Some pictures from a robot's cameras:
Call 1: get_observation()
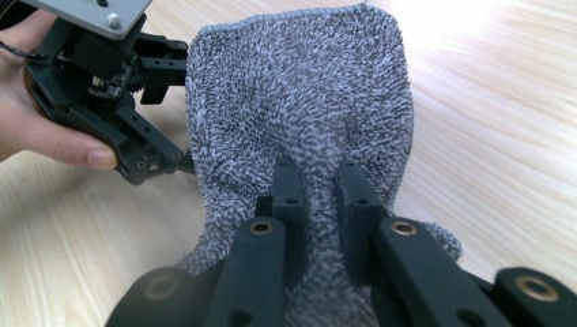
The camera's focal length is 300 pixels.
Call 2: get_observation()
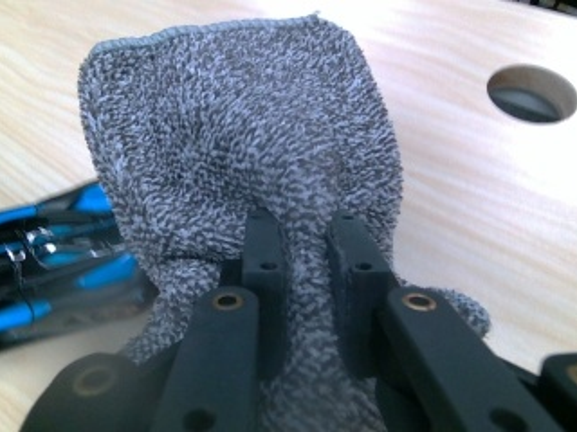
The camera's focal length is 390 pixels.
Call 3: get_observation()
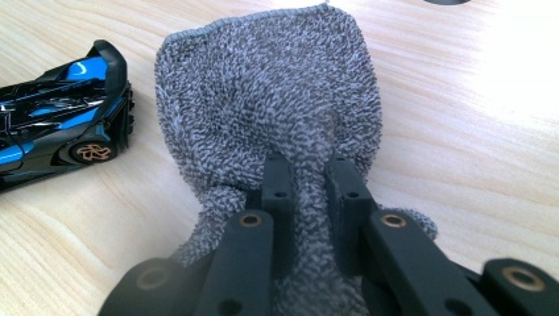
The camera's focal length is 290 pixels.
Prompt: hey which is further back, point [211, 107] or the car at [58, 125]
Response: the car at [58, 125]

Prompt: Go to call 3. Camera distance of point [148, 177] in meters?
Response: 0.165 m

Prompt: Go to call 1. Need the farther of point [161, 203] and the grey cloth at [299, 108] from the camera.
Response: point [161, 203]

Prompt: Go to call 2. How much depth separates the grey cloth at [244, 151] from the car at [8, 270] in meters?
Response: 0.058 m

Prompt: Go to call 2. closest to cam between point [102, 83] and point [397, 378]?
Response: point [397, 378]

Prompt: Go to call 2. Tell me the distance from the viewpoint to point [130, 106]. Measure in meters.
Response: 0.115 m

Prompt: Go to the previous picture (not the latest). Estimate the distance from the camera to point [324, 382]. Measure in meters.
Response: 0.083 m

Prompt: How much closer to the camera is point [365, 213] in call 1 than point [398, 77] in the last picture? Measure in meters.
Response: 0.105 m

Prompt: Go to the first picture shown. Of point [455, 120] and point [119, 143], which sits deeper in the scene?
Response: point [455, 120]

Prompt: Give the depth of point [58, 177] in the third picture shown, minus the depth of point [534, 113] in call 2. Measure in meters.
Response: -0.067 m

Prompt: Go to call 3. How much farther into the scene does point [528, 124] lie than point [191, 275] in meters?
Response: 0.093 m

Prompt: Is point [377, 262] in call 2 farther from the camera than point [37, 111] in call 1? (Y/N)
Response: N

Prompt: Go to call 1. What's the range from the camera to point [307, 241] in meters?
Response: 0.087 m

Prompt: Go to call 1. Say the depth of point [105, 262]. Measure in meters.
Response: 0.206 m

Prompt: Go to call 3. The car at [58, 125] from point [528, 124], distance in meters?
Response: 0.255 m

